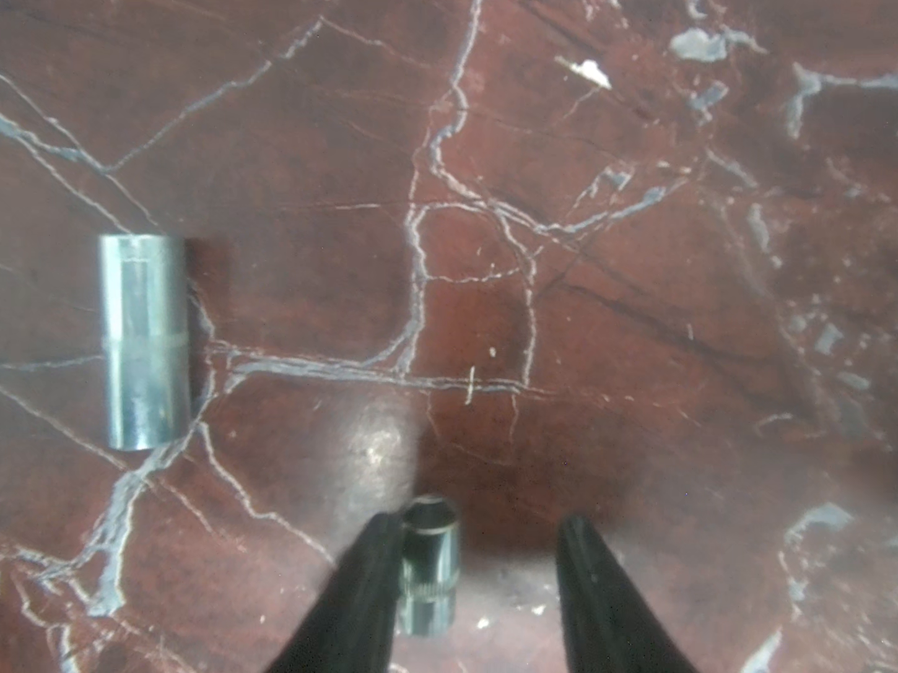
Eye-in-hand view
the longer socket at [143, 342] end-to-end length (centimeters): 4.8
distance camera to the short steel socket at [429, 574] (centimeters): 10.5
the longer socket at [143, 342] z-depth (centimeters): 9.9
